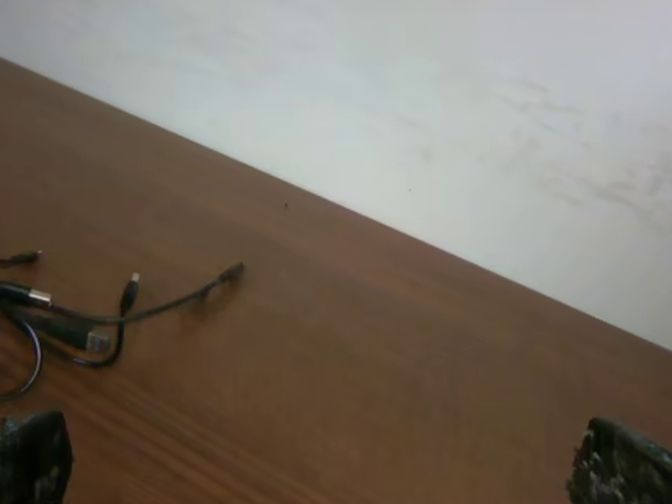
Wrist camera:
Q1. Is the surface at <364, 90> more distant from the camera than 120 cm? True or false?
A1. False.

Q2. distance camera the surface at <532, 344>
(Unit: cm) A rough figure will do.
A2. I'd say 51 cm.

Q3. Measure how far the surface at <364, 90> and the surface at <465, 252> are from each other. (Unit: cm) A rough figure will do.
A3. Roughly 22 cm.

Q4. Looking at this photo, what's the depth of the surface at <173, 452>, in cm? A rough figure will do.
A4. Roughly 29 cm.

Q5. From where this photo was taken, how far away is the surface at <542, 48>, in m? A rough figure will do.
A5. It's about 0.53 m away.

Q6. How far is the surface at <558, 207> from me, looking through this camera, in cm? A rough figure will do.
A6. Roughly 58 cm from the viewpoint.

